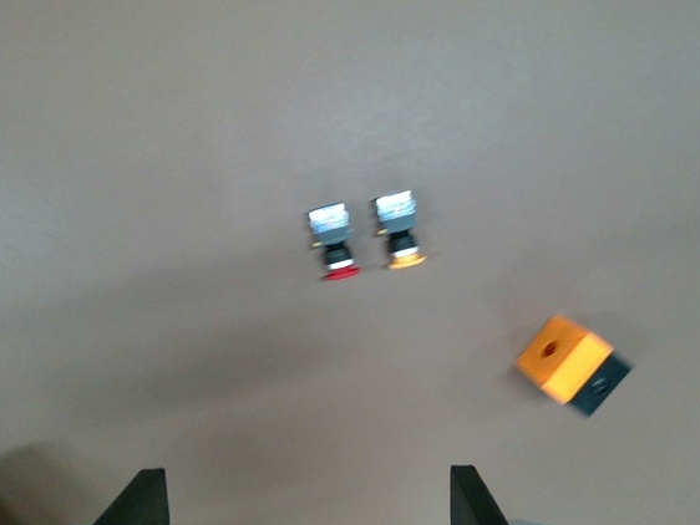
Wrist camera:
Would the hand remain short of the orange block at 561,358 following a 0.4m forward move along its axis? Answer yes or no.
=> no
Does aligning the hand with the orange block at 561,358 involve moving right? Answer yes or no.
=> yes
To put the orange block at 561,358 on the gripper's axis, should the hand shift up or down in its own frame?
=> down
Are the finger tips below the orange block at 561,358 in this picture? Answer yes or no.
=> yes
